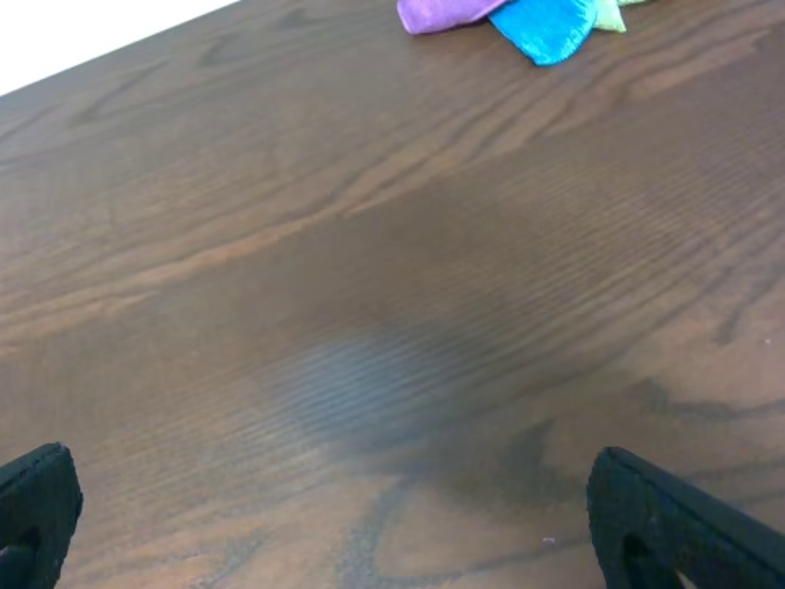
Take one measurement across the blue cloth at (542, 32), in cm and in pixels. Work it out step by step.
Real span ≈ 6.5 cm
Endpoints: (502, 32), (587, 32)
Span in the image = 587 - 502 = 85 px
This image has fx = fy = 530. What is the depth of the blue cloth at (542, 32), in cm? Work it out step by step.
Distance from the camera = focal length * real span / span in the image = 530 * 6.5 / 85 = 40.5 cm
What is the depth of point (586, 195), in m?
0.35
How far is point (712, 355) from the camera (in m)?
0.27
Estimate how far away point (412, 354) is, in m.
0.31
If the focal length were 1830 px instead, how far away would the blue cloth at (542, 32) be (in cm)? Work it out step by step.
Distance from the camera = focal length * real span / span in the image = 1830 * 6.5 / 85 = 139.9 cm
